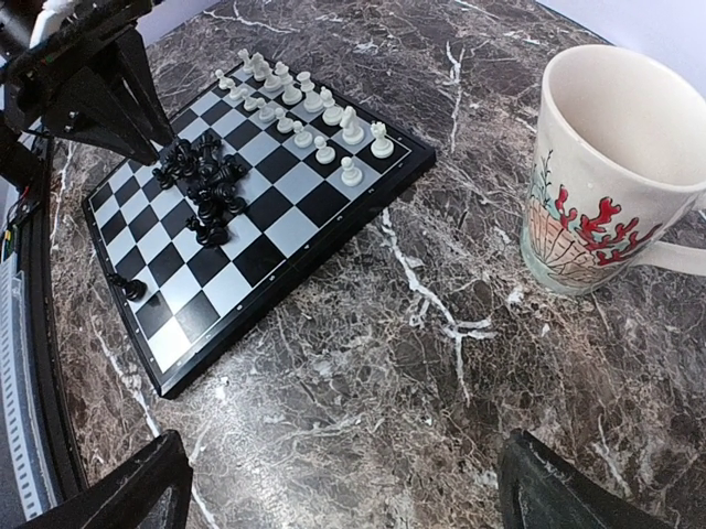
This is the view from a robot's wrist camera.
[request] vertical offset of the mug located at (619, 171) from the tool axis in the tool frame?
[reply] It's 0.071 m up.
[request] What is the depth value of the mug located at (619, 171)?
[reply] About 0.109 m.
[request] Distance-wise, which is closer to the fingertips: the black pawn located at (134, 289) or the board located at (206, 297)?
[reply] The answer is the board.
